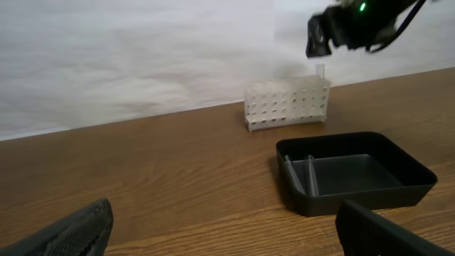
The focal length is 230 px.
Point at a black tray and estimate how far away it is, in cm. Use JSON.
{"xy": [352, 166], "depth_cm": 38.6}
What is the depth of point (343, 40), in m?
0.338
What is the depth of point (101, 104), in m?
0.578
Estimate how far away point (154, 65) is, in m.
0.564
